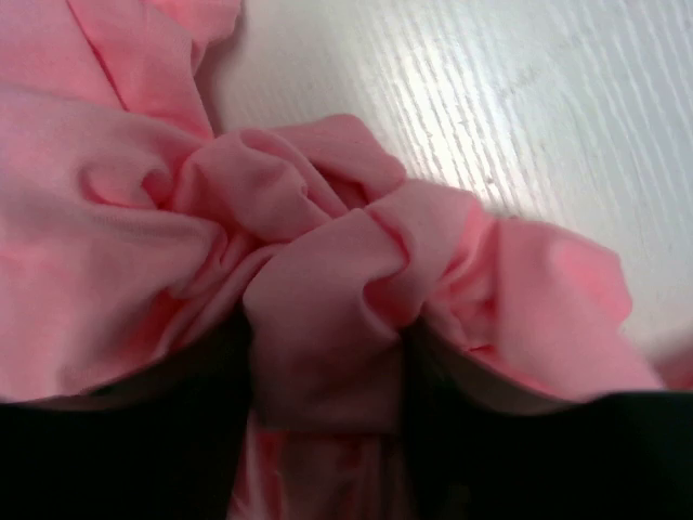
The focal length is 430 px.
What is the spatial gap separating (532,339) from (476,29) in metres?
0.095

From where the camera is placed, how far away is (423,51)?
0.132 meters

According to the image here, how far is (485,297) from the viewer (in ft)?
0.422

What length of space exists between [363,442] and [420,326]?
0.118 feet

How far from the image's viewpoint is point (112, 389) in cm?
7.3

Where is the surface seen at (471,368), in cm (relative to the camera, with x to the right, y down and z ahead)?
(2.6, 2.1, 8.9)

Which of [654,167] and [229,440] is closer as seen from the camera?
[229,440]

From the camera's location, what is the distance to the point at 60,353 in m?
0.111

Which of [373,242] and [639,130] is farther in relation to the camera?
[639,130]

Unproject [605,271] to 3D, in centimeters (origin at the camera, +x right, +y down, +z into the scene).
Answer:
(7.9, 0.1, 12.9)

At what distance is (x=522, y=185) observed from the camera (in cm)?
14.0

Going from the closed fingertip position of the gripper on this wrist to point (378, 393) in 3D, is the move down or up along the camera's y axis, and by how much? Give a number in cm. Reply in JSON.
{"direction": "down", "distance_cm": 1.8}

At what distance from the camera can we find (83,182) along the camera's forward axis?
0.110 m

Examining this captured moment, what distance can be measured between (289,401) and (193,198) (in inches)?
2.50

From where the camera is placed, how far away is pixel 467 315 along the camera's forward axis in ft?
0.425

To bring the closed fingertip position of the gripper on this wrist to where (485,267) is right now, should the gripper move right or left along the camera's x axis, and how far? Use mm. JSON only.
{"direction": "right", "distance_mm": 48}

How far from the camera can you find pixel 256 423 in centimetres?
11.7

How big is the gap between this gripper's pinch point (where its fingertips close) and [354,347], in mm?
39

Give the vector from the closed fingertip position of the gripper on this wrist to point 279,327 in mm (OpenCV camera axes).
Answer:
(-11, -1, -40)

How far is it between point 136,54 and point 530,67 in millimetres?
118

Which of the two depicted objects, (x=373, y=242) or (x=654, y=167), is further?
(x=654, y=167)

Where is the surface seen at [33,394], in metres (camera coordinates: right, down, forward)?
(-0.085, 0.035, 0.114)

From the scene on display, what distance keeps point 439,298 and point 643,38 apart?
101 mm

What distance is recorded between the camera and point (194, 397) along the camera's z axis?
0.078m
